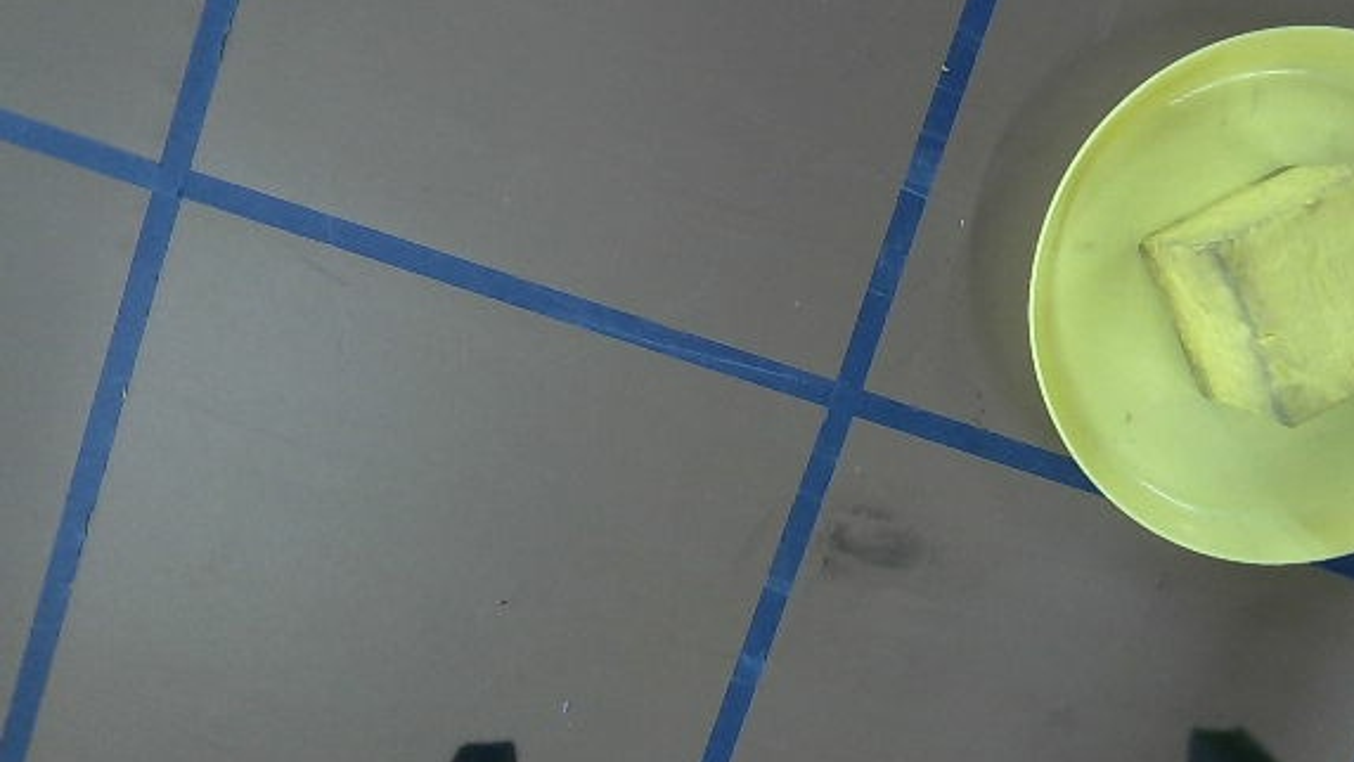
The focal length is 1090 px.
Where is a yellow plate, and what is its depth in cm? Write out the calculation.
Pixel: (1243, 488)
Edges: (1272, 31), (1272, 562)
Size in the image = 562 − 31 = 531 px
True size ≈ 18.3 cm
Depth = focal length × true size ÷ size in the image = 1090 × 18.3 ÷ 531 = 37.6 cm
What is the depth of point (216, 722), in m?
0.396
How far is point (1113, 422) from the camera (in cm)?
39.2
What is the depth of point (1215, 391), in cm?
38.0
